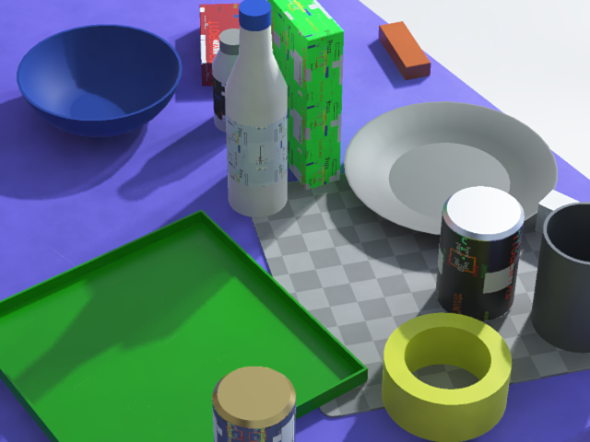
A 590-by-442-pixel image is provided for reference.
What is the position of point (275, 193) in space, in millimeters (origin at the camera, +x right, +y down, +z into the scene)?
(-20, -27, 1595)

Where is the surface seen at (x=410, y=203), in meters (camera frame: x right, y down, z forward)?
(0.117, -0.017, 1.618)

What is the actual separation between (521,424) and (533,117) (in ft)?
6.261

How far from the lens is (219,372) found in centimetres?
144.2

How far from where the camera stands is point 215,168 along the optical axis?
5.480 ft

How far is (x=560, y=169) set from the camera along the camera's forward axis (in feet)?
5.480

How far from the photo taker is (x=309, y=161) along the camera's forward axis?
161.6cm

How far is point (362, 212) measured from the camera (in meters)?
1.614

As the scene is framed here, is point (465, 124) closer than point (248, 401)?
No

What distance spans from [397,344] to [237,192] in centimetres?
27.7

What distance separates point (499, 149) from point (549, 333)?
277 millimetres

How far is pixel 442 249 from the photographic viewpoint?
4.814ft

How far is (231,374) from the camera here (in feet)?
4.201

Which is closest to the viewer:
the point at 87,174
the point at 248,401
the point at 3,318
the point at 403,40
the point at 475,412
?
the point at 248,401

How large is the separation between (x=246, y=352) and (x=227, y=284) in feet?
0.300

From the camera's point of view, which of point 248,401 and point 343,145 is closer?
point 248,401

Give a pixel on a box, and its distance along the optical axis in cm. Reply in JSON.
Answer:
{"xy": [310, 87], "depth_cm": 155.5}

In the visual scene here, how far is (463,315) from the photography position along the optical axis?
143.4 centimetres
